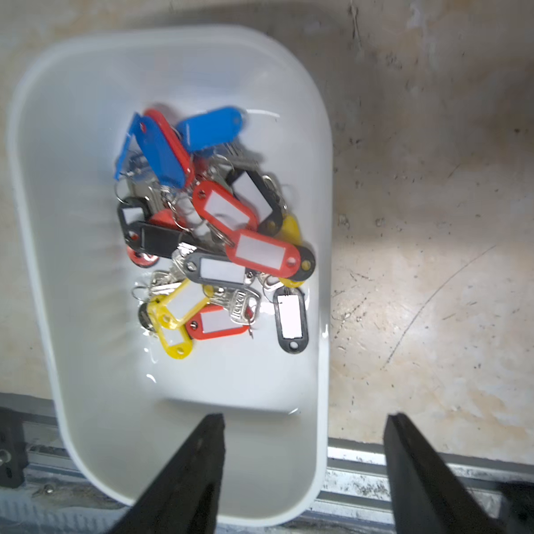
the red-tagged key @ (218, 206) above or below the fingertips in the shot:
above
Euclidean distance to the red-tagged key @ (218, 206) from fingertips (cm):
14
